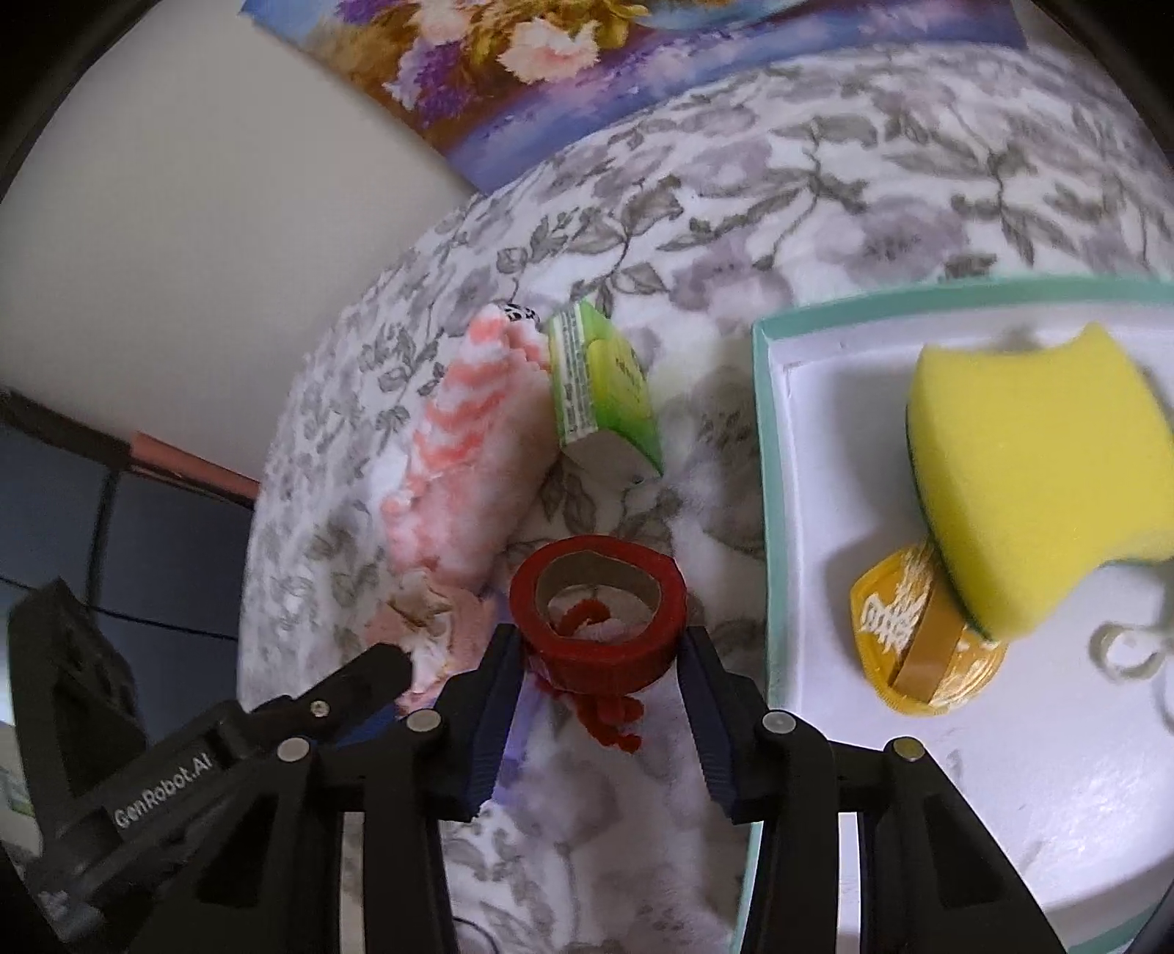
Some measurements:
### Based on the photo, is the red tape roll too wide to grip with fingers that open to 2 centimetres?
yep

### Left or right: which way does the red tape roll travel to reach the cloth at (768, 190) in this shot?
right

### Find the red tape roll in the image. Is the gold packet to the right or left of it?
right

